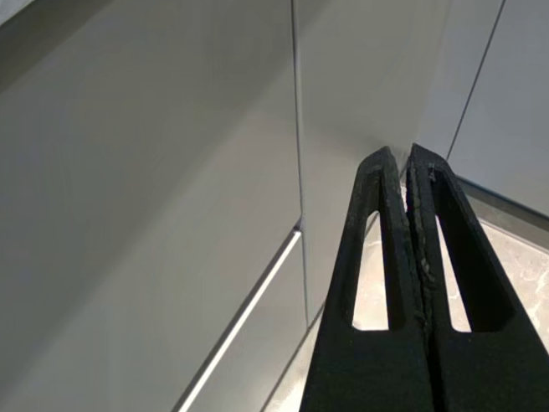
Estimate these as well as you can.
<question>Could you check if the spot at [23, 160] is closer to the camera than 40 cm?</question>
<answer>yes</answer>
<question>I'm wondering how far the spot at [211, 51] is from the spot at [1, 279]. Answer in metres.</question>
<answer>0.133 m</answer>
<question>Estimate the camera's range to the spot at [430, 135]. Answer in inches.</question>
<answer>35.2 in</answer>
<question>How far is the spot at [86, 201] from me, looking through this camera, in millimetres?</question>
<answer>244 mm</answer>
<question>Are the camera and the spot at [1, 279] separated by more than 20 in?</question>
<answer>no</answer>
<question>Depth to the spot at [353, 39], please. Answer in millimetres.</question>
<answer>411 mm</answer>
